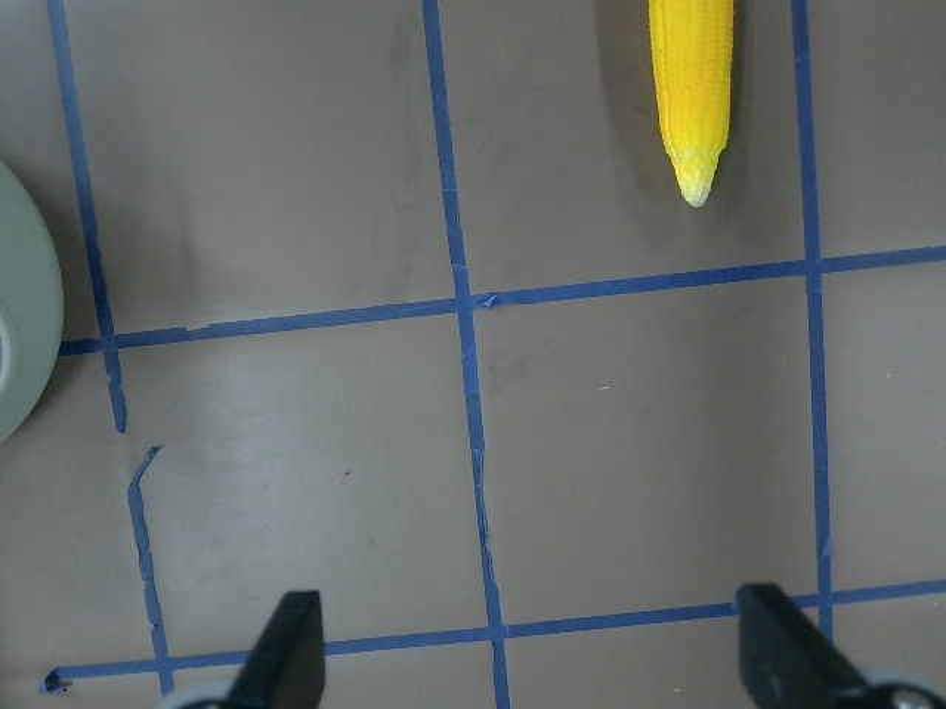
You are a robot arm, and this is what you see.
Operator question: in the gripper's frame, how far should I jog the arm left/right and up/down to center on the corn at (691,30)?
Aligning the claw with the corn at (691,30) in gripper coordinates takes 0.11 m to the right and 0.22 m up.
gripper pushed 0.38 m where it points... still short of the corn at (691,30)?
Nope
